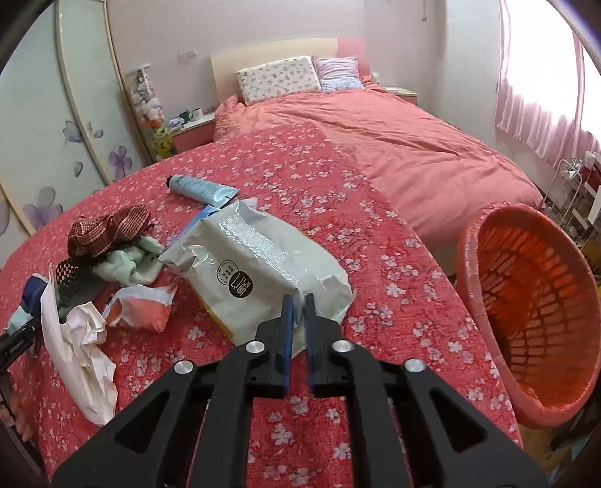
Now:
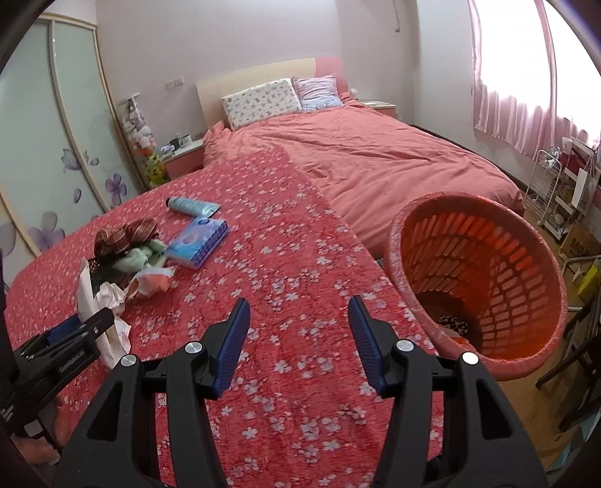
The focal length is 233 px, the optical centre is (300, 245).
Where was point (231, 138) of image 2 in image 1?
[245, 113]
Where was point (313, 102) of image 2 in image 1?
[333, 82]
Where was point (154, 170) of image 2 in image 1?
[161, 143]
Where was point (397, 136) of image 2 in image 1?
[423, 125]
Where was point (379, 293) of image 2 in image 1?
[466, 342]
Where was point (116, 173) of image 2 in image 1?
[121, 146]
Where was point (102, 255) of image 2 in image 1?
[78, 257]
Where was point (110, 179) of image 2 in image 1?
[115, 152]
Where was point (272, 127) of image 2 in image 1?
[289, 104]
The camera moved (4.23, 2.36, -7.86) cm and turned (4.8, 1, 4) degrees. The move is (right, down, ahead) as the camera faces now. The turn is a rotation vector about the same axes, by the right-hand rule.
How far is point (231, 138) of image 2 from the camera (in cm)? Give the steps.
Match in image 1: (245, 113)
Lens distortion: too large to triangulate
Depth by eye ~ 148.7 cm
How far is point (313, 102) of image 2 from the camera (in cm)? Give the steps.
Match in image 1: (333, 82)
Lens distortion: too large to triangulate
Depth by eye ~ 180.4 cm
